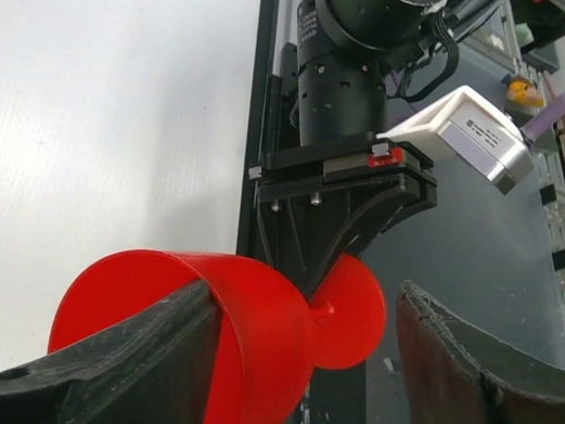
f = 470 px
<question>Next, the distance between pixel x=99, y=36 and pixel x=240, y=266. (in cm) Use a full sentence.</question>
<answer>Going straight from pixel x=99, y=36 to pixel x=240, y=266 covers 40.0 centimetres.</answer>
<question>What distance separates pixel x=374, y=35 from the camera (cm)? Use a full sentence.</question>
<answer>Pixel x=374, y=35 lies at roughly 25.3 centimetres from the camera.</answer>
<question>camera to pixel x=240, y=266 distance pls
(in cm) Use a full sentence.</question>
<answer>The camera is separated from pixel x=240, y=266 by 17.8 centimetres.</answer>
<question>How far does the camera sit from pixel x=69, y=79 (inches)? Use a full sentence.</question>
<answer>The depth of pixel x=69, y=79 is 17.9 inches.</answer>
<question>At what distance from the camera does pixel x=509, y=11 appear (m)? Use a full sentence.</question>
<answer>Pixel x=509, y=11 has a depth from the camera of 1.024 metres.</answer>
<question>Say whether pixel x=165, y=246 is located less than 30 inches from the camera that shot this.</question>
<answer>yep</answer>
